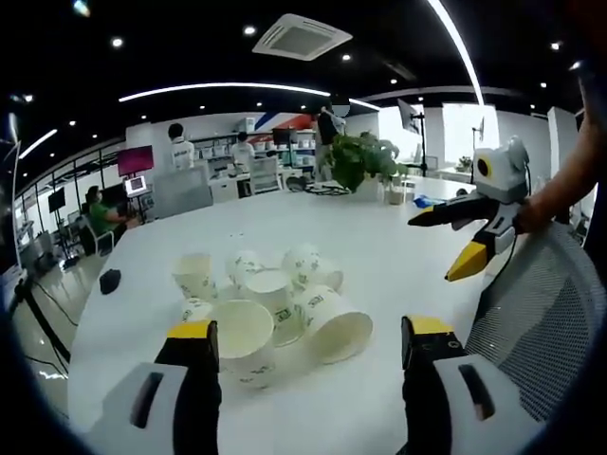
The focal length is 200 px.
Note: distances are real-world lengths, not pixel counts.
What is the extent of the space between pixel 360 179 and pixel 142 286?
86.5 cm

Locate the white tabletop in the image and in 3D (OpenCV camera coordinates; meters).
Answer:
(397, 256), at (0.196, 0.065, 0.405)

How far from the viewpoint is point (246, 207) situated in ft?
3.098

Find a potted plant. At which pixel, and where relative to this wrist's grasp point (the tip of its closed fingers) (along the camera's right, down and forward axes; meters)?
[366, 161], offset (0.244, -0.320, 0.653)

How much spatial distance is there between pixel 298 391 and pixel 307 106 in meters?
6.964

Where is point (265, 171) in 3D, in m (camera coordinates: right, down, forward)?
(-0.698, -0.897, 3.101)

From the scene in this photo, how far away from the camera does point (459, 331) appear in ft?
0.614

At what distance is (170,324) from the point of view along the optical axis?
23.4 cm

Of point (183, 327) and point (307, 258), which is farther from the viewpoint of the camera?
point (307, 258)

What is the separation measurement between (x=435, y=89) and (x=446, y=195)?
187.97 inches

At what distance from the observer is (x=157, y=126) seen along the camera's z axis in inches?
132.76

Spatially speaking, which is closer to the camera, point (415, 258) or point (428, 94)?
point (415, 258)

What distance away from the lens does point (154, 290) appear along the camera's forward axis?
31.4 centimetres

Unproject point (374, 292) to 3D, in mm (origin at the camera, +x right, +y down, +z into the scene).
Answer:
(108, 108, 304)

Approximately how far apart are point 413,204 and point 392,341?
0.743 m

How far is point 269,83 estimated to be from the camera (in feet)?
10.981

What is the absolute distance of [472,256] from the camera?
0.450ft

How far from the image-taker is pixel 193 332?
0.260 ft

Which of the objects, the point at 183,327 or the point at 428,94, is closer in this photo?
the point at 183,327
